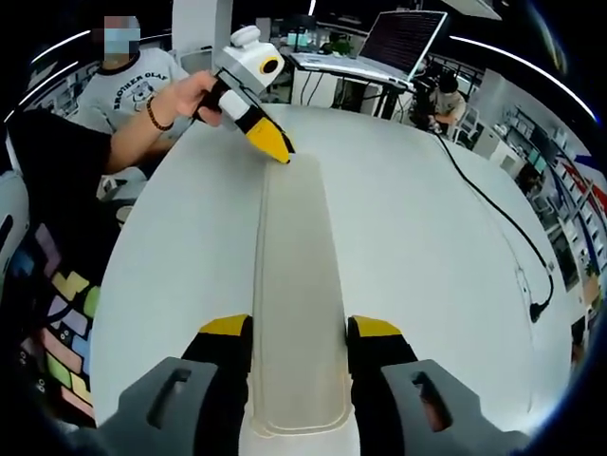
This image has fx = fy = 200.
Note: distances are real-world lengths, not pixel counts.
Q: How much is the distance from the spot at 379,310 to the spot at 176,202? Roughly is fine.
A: Approx. 23cm
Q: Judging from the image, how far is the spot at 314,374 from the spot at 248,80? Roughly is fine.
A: Approx. 26cm
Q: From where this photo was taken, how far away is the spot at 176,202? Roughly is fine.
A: Approx. 19cm
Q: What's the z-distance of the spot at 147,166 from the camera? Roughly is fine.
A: Approx. 44cm
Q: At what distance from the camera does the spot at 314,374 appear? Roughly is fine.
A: Approx. 8cm
